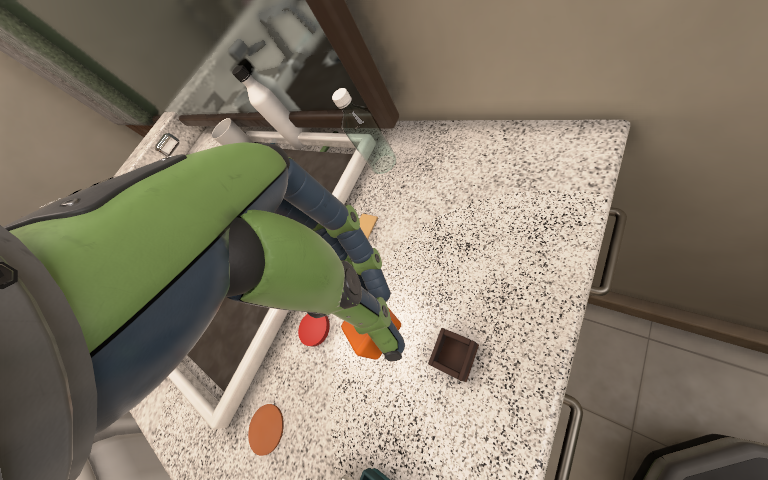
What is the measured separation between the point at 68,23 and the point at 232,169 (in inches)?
46.90

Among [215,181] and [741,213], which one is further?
[741,213]

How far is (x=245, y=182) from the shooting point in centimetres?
8.5

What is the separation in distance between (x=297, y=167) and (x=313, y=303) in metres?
0.063

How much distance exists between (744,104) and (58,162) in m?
2.582

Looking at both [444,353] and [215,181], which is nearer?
[215,181]

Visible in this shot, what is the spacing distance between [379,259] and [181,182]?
12.7cm

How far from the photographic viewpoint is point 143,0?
1.827 feet

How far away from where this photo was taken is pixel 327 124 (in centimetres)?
65.3

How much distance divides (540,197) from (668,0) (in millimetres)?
240

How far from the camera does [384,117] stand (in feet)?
1.797

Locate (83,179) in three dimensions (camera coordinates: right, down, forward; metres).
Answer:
(-1.764, -0.355, 1.682)

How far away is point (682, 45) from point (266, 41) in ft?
1.975

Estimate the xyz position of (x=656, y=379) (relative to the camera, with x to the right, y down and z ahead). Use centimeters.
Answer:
(88.2, 45.2, 92.8)

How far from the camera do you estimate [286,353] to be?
51.3 cm

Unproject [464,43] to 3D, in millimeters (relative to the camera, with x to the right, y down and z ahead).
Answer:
(122, -298, 434)

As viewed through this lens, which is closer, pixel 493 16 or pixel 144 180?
pixel 144 180

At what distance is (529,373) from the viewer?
351 mm

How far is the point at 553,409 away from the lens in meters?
0.328

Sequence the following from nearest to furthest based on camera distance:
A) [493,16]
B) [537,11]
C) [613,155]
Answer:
[537,11] < [493,16] < [613,155]

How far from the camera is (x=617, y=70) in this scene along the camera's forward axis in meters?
0.381

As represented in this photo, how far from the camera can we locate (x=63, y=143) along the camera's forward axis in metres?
1.588

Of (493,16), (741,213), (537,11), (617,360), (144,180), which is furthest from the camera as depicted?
(617,360)
